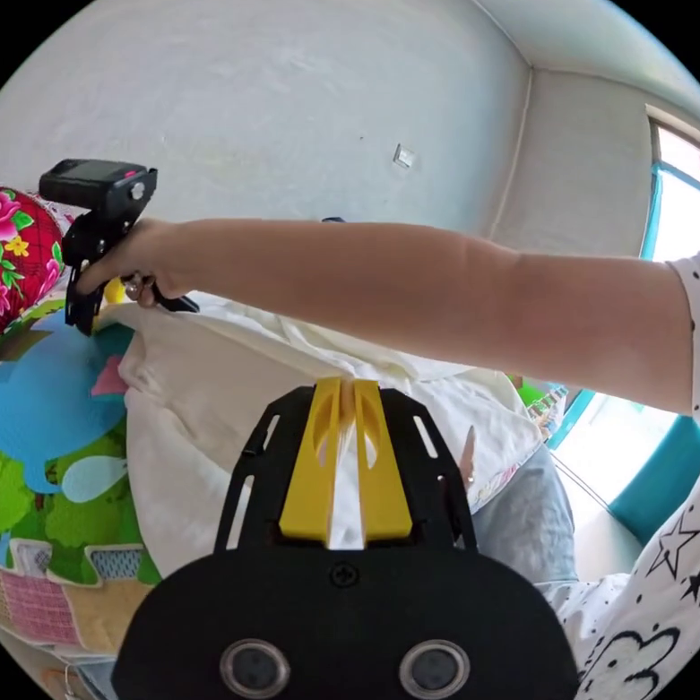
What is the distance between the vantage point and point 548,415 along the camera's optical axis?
0.55 meters

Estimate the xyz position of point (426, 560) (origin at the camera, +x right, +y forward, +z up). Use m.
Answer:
(0.017, 0.043, -0.047)

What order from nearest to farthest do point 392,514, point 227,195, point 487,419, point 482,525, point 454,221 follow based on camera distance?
point 392,514 → point 487,419 → point 482,525 → point 227,195 → point 454,221

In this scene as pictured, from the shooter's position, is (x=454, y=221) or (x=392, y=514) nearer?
(x=392, y=514)

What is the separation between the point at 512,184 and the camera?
171.0cm

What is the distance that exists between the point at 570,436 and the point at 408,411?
8.584 ft

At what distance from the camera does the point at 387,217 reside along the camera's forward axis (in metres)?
1.39

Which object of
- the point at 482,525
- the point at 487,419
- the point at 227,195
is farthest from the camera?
the point at 227,195

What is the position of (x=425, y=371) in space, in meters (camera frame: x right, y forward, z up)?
(0.130, 0.424, -0.035)

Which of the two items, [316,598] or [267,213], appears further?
[267,213]

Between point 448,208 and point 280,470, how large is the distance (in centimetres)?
198.5

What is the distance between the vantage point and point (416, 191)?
1.39 metres

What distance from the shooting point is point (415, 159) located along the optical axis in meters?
1.27

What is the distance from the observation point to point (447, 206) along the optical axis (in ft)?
5.17

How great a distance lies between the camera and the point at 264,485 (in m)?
0.07

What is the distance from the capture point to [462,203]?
1.63 m

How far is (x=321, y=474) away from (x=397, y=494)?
0.95 inches

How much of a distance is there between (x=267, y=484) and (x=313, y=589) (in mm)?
36

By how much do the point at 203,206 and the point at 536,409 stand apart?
4.551 feet

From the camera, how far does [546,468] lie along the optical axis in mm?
496

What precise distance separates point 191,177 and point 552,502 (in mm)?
1622

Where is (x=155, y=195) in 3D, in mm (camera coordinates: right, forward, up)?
(-792, 755, 656)

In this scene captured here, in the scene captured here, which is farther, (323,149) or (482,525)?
(323,149)
